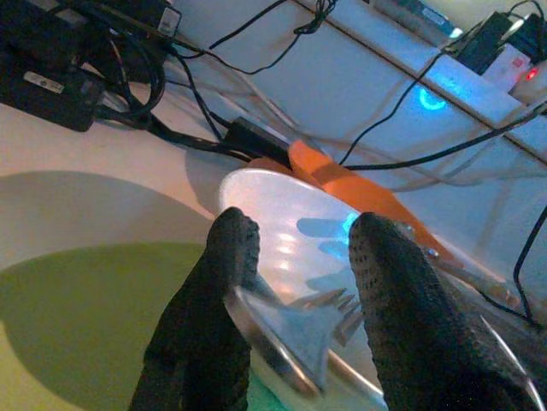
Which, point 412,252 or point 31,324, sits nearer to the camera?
point 412,252

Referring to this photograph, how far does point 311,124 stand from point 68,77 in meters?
0.307

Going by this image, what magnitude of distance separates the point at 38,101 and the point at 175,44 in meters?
0.277

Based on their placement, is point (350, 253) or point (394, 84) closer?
point (350, 253)

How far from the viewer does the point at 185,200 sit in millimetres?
285

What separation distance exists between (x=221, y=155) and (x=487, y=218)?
15.12 inches

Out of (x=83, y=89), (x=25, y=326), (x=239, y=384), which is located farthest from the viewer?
(x=83, y=89)

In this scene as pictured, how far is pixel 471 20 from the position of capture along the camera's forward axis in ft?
1.660

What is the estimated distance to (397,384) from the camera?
6.4 cm

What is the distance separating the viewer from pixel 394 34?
0.436 meters

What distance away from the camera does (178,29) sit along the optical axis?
49.5 cm

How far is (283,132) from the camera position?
1.646ft

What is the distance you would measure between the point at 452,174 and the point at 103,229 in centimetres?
44.8

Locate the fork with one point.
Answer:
[300, 321]

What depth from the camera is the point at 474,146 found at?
463mm

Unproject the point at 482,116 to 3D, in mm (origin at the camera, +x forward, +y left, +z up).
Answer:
(443, -263, 116)

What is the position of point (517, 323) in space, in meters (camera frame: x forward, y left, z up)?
(0.496, -0.344, -0.168)

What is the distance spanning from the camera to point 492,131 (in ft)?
1.412
